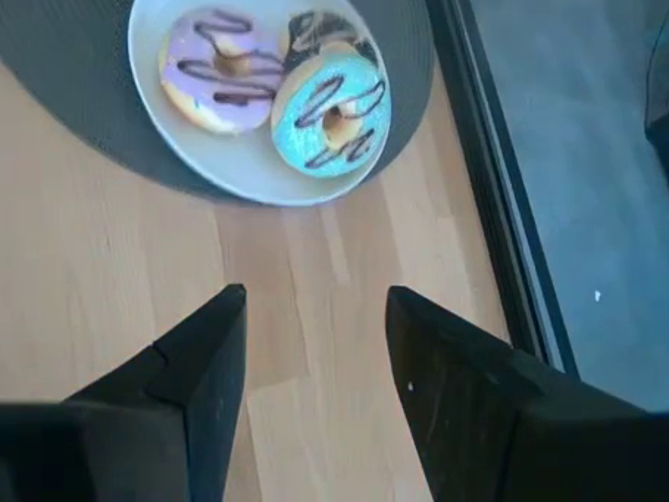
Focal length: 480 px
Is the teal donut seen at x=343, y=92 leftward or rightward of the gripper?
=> Right
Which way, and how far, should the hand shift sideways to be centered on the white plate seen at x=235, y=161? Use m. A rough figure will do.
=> 0.04 meters to the left
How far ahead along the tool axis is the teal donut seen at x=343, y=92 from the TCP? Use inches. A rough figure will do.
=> 9 inches
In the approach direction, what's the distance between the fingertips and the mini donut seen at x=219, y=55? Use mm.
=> 226 millimeters
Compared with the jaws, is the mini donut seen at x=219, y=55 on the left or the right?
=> Left
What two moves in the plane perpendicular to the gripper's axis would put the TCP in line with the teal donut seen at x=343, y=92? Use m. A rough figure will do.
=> 0.03 meters to the right, 0.04 meters up
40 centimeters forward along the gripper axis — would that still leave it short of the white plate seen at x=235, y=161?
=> No
